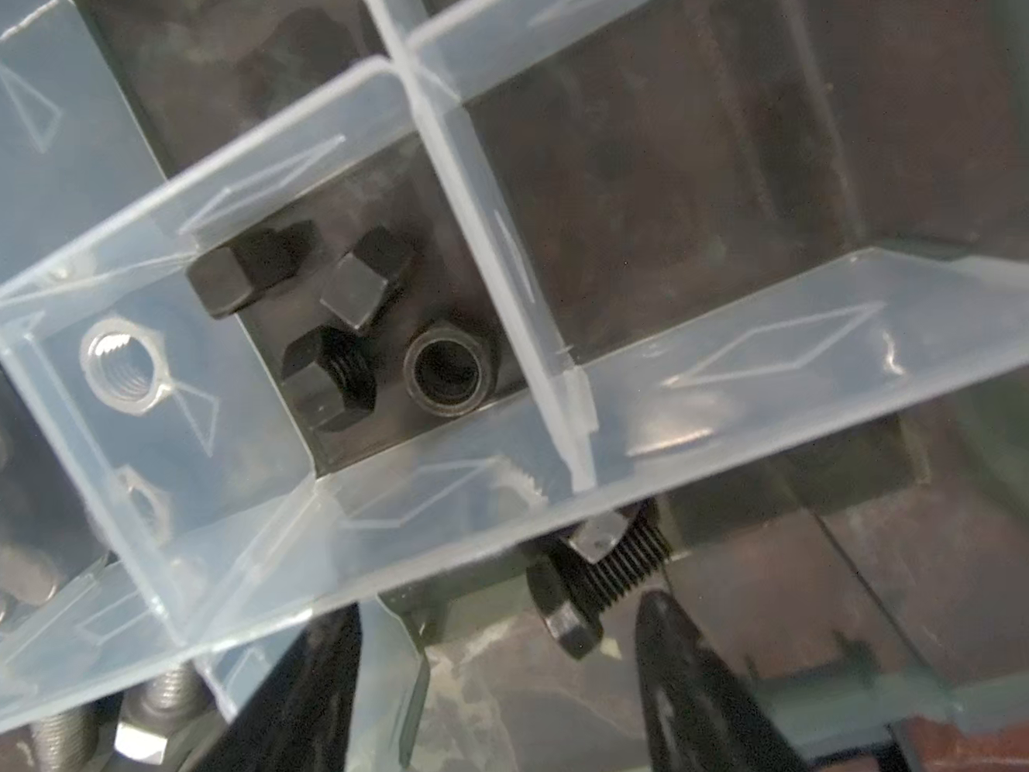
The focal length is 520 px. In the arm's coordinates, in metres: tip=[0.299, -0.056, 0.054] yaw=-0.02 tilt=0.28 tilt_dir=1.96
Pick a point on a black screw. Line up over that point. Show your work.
Black screw: pixel (597, 575)
Spot straight below the gripper: (517, 480)
Gap right in the picture ≈ 0.021 m
Gap up in the picture ≈ -0.014 m
Picture right, in the arm's axes = (cos(yaw), sin(yaw)) = (cos(-0.02), sin(-0.02)) = (1.000, -0.020)
Picture up, in the arm's axes = (-sin(yaw), cos(yaw)) = (0.020, 1.000)
Move = gap right × picture right + gap up × picture up = 0.021 × (1.000, -0.020) + (-0.014) × (0.020, 1.000) = (0.021, -0.014) m
New position = tip + move = (0.299, -0.056) + (0.021, -0.014) = (0.320, -0.070) m
Length of the move = √(0.021² + (-0.014)²) = 0.025 m
Lined up before moving (within 0.02 m)? 0.025 ≥ 0.02, so no
